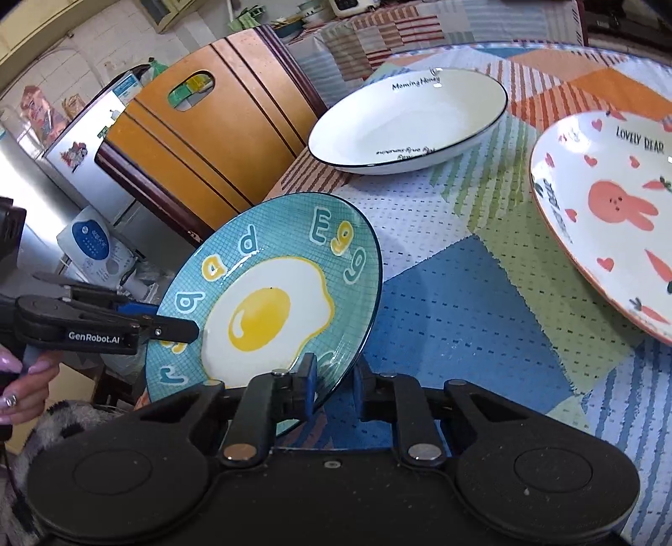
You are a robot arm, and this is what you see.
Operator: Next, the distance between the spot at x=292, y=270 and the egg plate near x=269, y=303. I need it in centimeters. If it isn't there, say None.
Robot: I'd say 2.8cm.
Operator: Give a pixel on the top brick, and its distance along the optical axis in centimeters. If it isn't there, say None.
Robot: None
